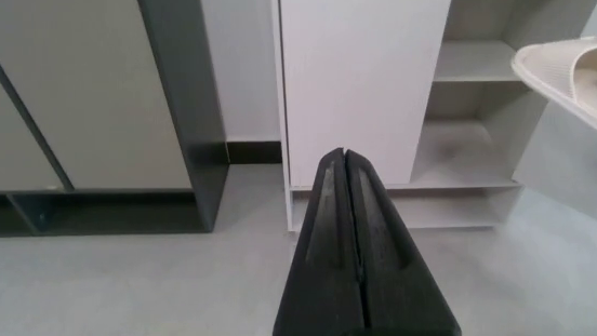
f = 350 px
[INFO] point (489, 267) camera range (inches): 25.6
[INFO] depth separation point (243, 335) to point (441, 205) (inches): 6.0
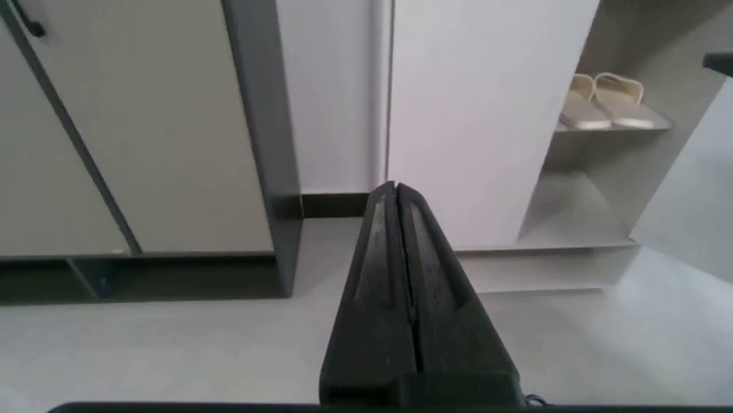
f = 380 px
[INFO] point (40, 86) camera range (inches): 16.9
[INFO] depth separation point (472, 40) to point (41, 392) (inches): 6.2
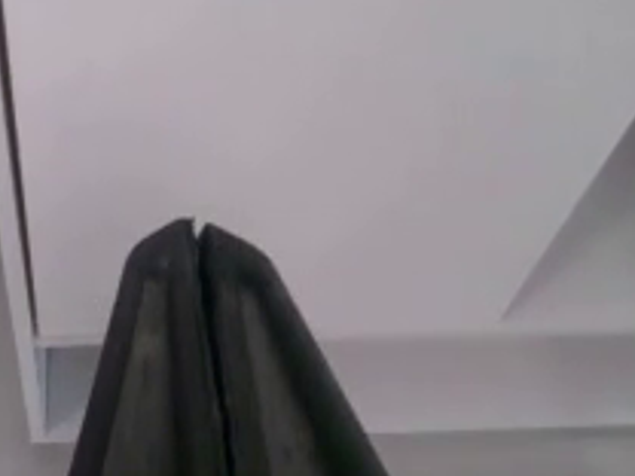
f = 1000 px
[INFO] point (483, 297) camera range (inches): 18.2
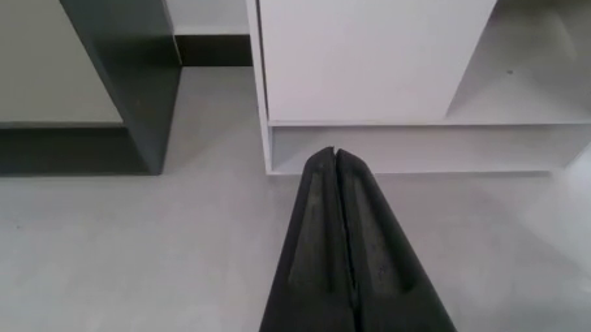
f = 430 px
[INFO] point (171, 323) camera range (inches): 20.4
